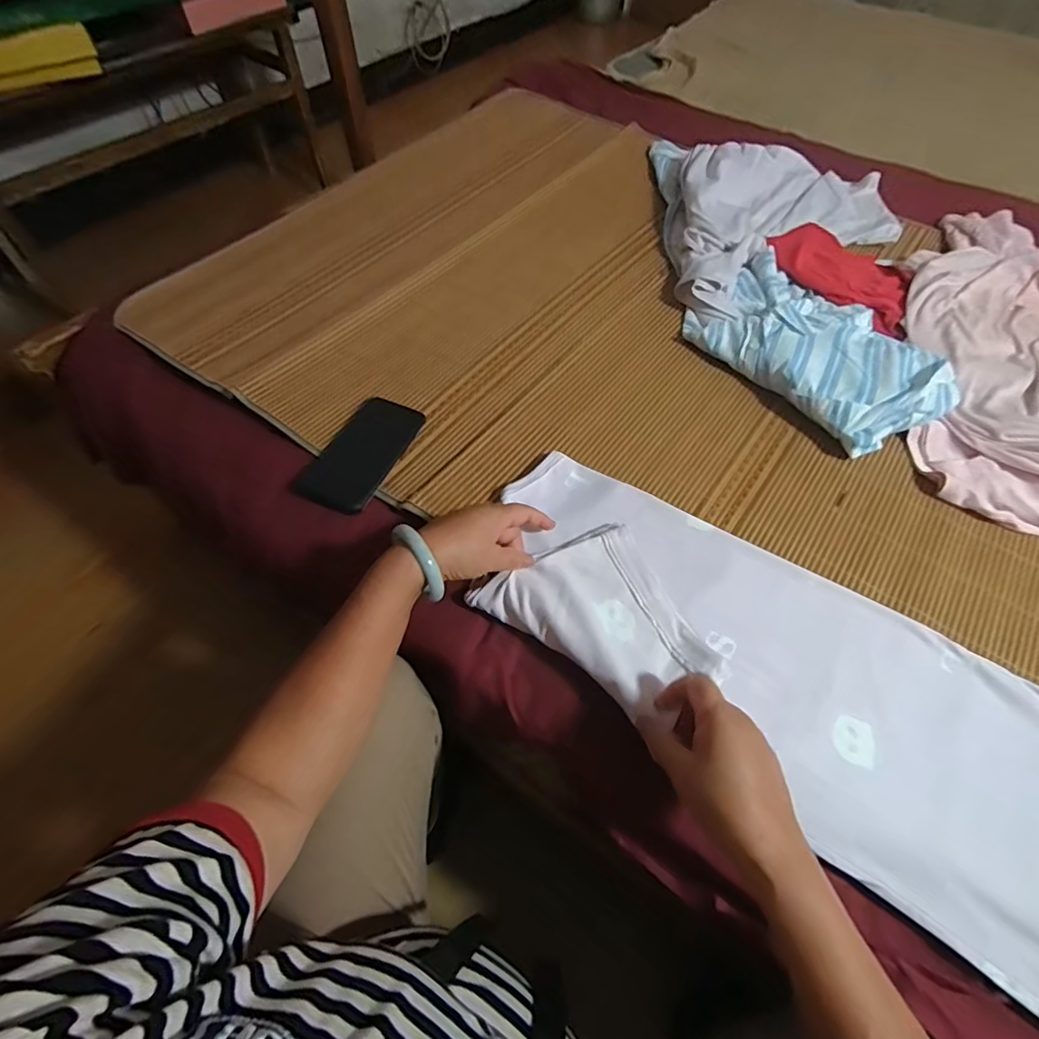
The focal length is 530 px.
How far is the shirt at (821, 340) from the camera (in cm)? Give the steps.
Opposite edges: (739, 275), (941, 417)
Actual span parallel to the image plane ≈ 33.8 cm
Span in the image = √((941 − 739)² + (417 − 275)²) = 247 px
Distance from the camera = focal length × actual span / span in the image = 530 × 33.8 / 247 = 72.5 cm
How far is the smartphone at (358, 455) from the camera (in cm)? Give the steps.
Opposite edges: (397, 403), (320, 505)
Actual span parallel to the image plane ≈ 15.1 cm
Span in the image = √((397 − 320)² + (505 − 403)²) = 128 px
Distance from the camera = focal length × actual span / span in the image = 530 × 15.1 / 128 = 62.5 cm
